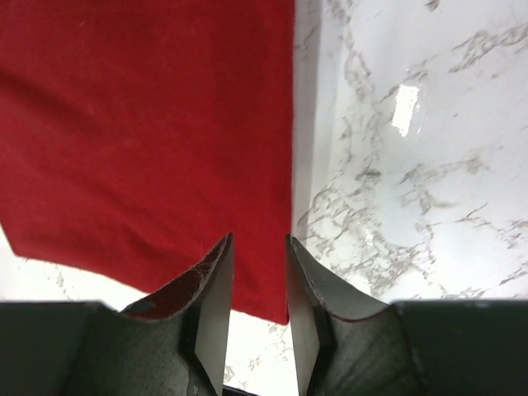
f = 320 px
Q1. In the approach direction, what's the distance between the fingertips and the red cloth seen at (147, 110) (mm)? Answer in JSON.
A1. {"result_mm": 72}

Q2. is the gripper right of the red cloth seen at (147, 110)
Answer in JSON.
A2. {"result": true}

